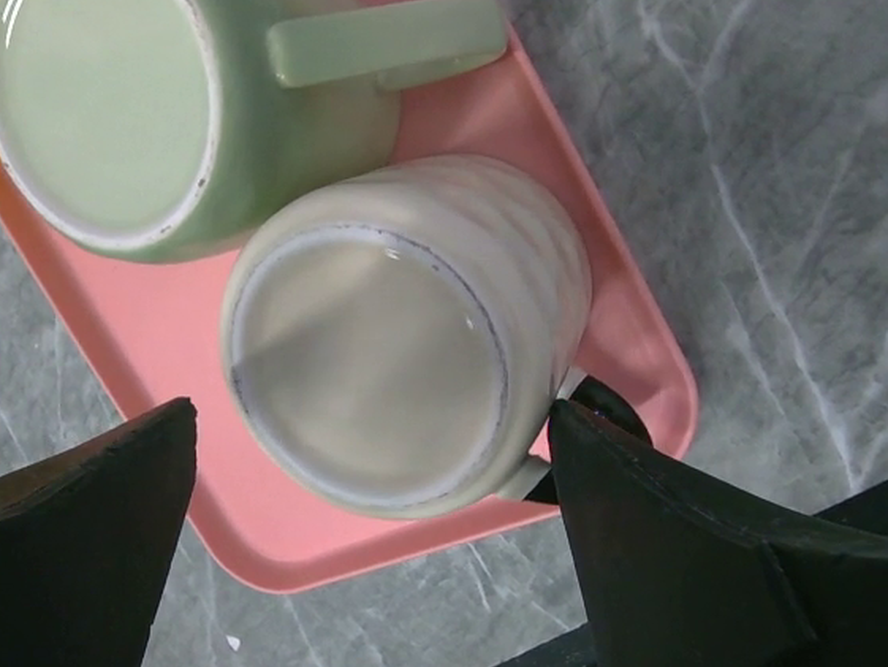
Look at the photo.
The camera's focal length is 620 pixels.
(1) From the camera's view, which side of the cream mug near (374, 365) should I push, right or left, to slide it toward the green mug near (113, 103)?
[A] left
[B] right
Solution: B
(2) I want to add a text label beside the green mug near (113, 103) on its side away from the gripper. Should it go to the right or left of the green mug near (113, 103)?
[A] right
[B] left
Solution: B
